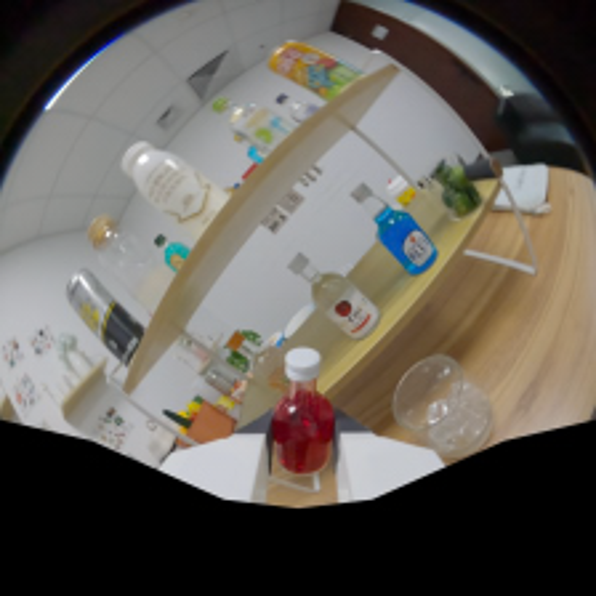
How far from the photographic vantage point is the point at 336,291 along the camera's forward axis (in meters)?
0.198

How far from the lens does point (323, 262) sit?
79.50 inches

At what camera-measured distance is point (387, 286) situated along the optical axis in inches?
9.58

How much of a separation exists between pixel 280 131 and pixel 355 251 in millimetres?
1945

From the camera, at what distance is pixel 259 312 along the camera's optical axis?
212.5 cm

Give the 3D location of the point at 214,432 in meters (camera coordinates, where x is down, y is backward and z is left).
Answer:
(0.442, -0.645, 0.279)

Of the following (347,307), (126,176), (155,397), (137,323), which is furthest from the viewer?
(126,176)

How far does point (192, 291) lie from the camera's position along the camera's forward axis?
22.6 cm

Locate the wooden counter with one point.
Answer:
(533, 320)

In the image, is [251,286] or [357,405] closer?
[357,405]

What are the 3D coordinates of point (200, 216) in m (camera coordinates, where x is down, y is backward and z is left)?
(-0.068, -0.170, 0.079)

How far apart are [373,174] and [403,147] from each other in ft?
1.605

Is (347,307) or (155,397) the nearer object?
(347,307)

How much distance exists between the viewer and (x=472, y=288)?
307 mm

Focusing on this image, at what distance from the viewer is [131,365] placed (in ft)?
0.629

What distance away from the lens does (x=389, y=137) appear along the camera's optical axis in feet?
5.550

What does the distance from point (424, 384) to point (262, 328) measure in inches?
81.04

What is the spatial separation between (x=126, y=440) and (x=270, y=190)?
1080mm
